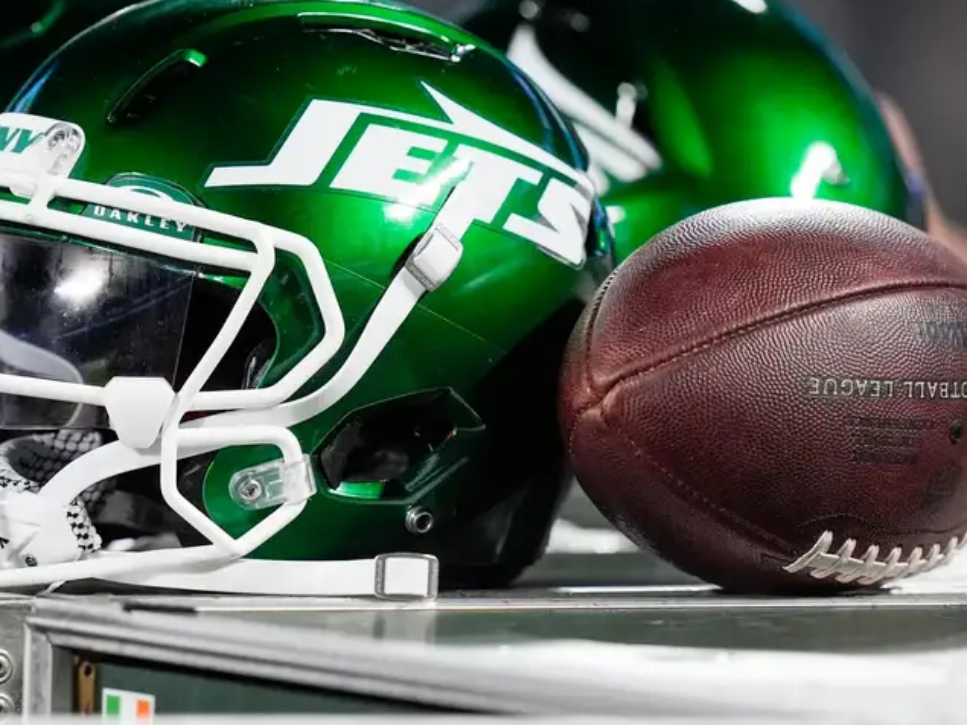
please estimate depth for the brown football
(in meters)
Around 1.51 m.

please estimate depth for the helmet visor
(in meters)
Around 1.54 m.

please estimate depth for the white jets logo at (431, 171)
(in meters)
Around 1.59 m.

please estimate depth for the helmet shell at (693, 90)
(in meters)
Around 1.84 m.

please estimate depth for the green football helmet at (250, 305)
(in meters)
Around 1.52 m.

